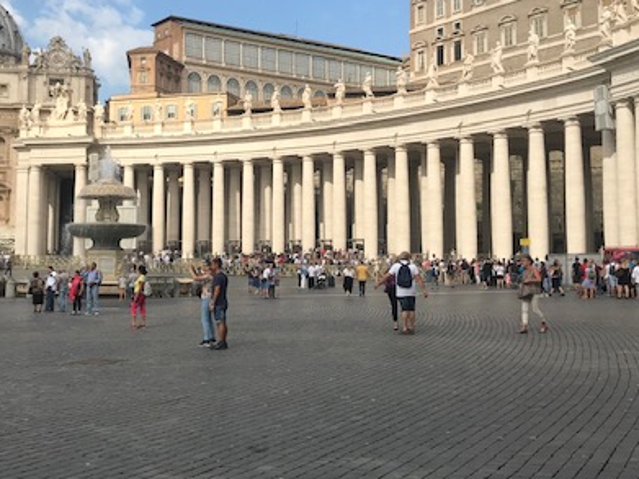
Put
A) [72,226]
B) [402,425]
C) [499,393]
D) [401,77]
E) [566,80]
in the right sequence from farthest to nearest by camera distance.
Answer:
[401,77] → [566,80] → [72,226] → [499,393] → [402,425]

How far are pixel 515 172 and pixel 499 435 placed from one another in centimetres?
6128

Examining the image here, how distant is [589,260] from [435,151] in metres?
21.4

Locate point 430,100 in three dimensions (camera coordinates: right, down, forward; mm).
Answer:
(7201, -9062, 54540)

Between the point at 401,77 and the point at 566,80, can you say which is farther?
the point at 401,77

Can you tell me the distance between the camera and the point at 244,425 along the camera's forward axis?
29.7 ft

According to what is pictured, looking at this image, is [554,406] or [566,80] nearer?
[554,406]

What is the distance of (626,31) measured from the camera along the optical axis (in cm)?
3949

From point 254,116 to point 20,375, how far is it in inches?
2271

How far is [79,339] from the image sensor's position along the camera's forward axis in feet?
58.7

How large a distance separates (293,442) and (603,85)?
3760cm

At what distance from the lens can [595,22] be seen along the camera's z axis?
64.3 m

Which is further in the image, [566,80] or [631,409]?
[566,80]

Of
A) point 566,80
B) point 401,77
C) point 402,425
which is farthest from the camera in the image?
point 401,77

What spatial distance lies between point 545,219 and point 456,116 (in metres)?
8.91

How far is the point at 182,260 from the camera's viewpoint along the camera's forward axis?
57283 millimetres

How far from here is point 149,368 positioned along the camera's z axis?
13.3 metres

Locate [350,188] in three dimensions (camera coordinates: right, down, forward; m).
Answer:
(2.81, -4.67, 76.76)

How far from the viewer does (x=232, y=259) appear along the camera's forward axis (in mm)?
58553

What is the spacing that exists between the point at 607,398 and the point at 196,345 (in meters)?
8.34

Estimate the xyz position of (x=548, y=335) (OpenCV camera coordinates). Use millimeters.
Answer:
(4735, 1986, 17950)

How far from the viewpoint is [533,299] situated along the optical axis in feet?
61.3

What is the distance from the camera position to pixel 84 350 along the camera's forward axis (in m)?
15.8
